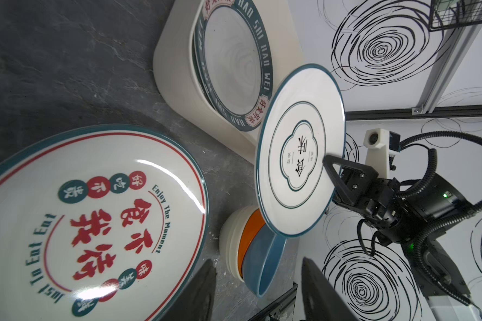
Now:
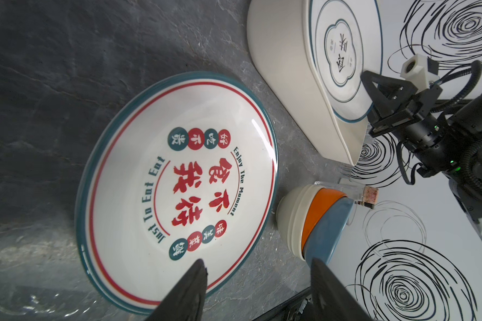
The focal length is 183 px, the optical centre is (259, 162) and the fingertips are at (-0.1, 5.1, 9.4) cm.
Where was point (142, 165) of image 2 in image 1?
[23, 227]
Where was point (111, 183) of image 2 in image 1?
out of view
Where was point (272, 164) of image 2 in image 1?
[202, 197]
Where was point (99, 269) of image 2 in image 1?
out of view
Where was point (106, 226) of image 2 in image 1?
out of view
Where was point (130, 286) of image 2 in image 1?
out of view
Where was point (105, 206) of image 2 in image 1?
out of view
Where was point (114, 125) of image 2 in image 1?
out of view
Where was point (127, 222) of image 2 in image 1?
[7, 291]
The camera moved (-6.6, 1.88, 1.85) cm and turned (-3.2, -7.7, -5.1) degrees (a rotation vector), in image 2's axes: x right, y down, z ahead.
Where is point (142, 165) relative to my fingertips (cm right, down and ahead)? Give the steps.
Same point in image 1: (23, 227)
Lens distortion: small
Corrected for the turn = (23, 227) rotated by (3.2, 7.7, 5.1) degrees = (78, 191)
Shift in x = 78 - 142 = -64 px
Pixels from centre = 78 - 259 = -181 px
Depth = (focal length × move right - pixels from centre × move ahead) / shift = (183 × (-6.6) - (-181) × 1.85) / (-64) = (-1207.8 - (-334.85)) / (-64) = -872.95 / (-64) = 13.6 cm
Right of the camera = (x - centre x) × depth / focal length = (142 - 259) × 13.6 / 183 = -8.7 cm
Down from the camera = (y - centre y) × depth / focal length = (165 - 162) × 13.6 / 183 = 0.2 cm
From the fingertips = (right, down, depth) - fingertips = (-8.7, 0.2, 13.6) - (-0.1, 5.1, 9.4) = (-8.6, -4.9, 4.2) cm
Is that point where the fingertips would close? no
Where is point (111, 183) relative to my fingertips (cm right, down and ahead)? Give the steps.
Same point in image 1: out of view, so can't triangulate
Estimated depth ≈ 11.2 cm
Right of the camera = (x - centre x) × depth / focal length = (111 - 259) × 11.2 / 183 = -9.1 cm
Down from the camera = (y - centre y) × depth / focal length = (183 - 162) × 11.2 / 183 = 1.3 cm
From the fingertips = (right, down, depth) - fingertips = (-9.1, 1.3, 11.2) - (-0.1, 5.1, 9.4) = (-9.0, -3.8, 1.8) cm
Is that point where the fingertips would close? no
